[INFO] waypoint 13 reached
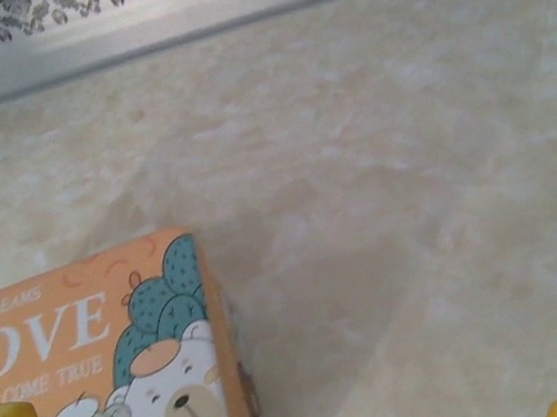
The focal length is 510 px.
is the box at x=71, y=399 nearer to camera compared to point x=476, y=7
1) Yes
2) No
1) Yes
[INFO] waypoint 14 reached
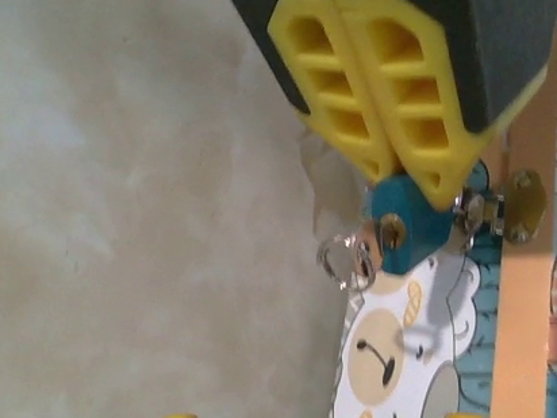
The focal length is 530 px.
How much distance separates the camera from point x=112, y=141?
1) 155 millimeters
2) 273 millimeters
1) 155 millimeters
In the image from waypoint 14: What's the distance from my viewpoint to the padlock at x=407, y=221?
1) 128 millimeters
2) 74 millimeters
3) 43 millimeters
1) 128 millimeters
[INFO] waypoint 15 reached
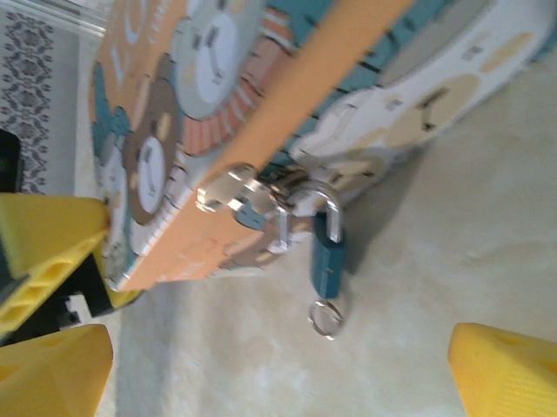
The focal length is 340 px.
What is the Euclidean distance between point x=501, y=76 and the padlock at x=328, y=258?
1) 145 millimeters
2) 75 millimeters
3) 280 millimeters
2) 75 millimeters
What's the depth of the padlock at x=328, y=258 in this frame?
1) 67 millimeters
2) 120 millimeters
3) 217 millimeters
2) 120 millimeters
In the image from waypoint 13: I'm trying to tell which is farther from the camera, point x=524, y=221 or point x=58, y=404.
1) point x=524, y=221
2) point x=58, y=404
1) point x=524, y=221
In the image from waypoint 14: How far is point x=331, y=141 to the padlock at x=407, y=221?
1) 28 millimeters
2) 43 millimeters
1) 28 millimeters
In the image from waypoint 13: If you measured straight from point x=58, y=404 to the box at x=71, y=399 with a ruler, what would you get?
6 millimeters.
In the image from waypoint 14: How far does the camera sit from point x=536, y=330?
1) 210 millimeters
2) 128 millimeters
2) 128 millimeters
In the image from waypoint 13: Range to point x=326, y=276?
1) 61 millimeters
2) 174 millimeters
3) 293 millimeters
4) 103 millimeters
3) 293 millimeters
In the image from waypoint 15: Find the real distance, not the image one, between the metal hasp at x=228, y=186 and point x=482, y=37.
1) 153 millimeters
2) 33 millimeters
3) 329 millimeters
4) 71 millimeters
4) 71 millimeters
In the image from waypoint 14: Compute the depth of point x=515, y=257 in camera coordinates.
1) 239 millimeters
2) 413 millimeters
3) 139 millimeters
3) 139 millimeters
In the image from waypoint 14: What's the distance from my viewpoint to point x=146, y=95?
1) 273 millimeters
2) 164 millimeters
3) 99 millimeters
2) 164 millimeters
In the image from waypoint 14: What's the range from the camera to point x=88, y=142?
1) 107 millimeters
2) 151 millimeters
2) 151 millimeters
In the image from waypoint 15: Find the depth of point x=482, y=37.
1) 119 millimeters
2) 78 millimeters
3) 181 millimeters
2) 78 millimeters
